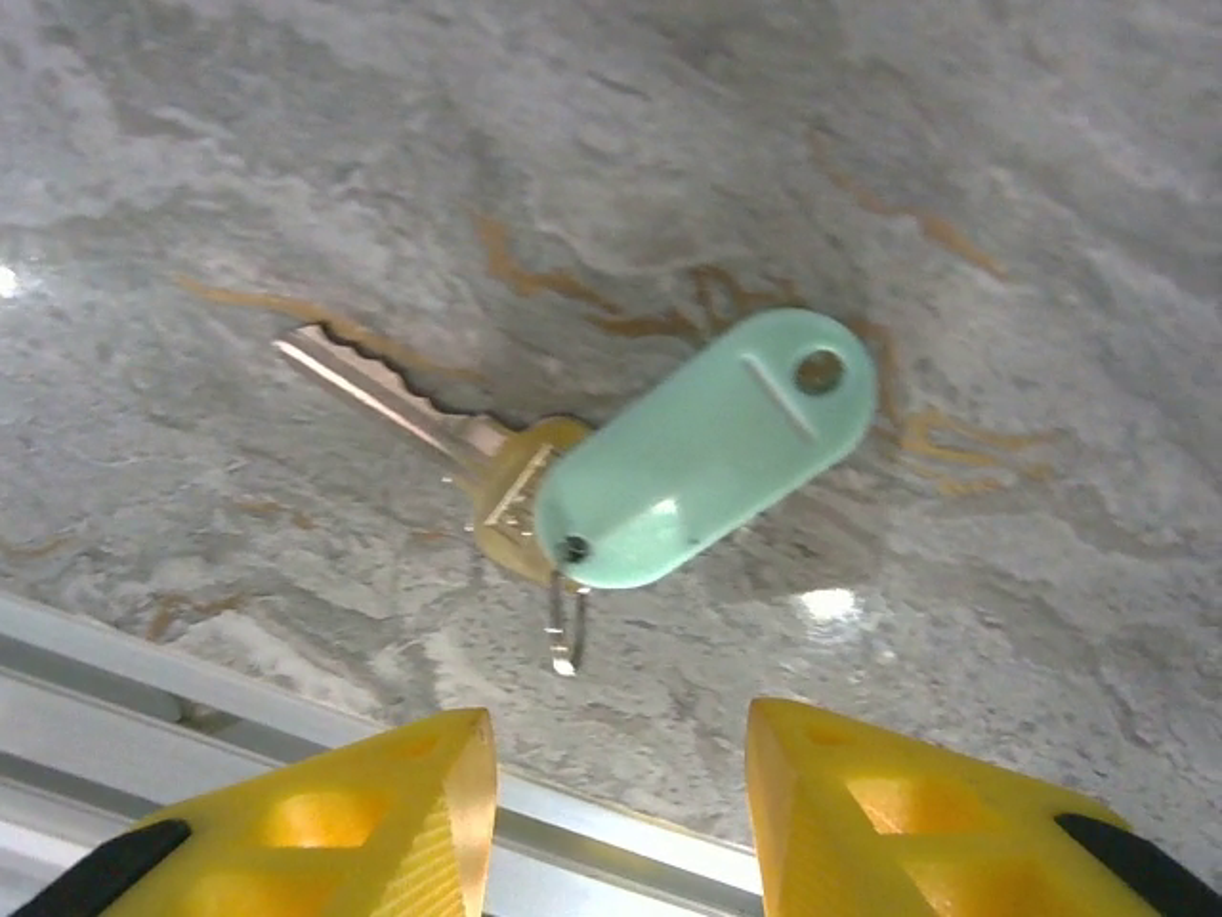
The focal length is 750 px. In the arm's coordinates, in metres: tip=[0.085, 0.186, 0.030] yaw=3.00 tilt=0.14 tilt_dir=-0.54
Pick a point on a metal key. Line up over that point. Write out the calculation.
Metal key: pixel (499, 463)
Going straight down, the gripper lands at: (638, 643)
Gap right in the picture ~ -0.018 m
Gap up in the picture ~ 0.029 m
Picture right, in the arm's axes = (cos(yaw), sin(yaw)) = (cos(3.00), sin(3.00)) = (-0.990, 0.141)
Picture up, in the arm's axes = (-sin(yaw), cos(yaw)) = (-0.141, -0.990)
Move = gap right * picture right + gap up * picture up = -0.018 * (-0.990, 0.141) + 0.029 * (-0.141, -0.990) = (0.014, -0.031) m
Target = tip + move = (0.085, 0.186) + (0.014, -0.031) = (0.099, 0.155) m
Distance to move = sqrt(0.014**2 + (-0.031)**2) = 0.034 m
Already lined up (within 0.02 m)? 0.034 >= 0.02, so no
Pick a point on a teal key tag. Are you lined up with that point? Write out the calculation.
Teal key tag: pixel (770, 405)
Going straight down, the gripper lands at: (638, 643)
Gap right in the picture ~ 0.017 m
Gap up in the picture ~ 0.038 m
Picture right, in the arm's axes = (cos(yaw), sin(yaw)) = (cos(3.00), sin(3.00)) = (-0.990, 0.141)
Picture up, in the arm's axes = (-sin(yaw), cos(yaw)) = (-0.141, -0.990)
Move = gap right * picture right + gap up * picture up = 0.017 * (-0.990, 0.141) + 0.038 * (-0.141, -0.990) = (-0.022, -0.035) m
Target = tip + move = (0.085, 0.186) + (-0.022, -0.035) = (0.063, 0.151) m
Distance to move = sqrt((-0.022)**2 + (-0.035)**2) = 0.041 m
Lined up (within 0.02 m)? 0.041 >= 0.02, so no
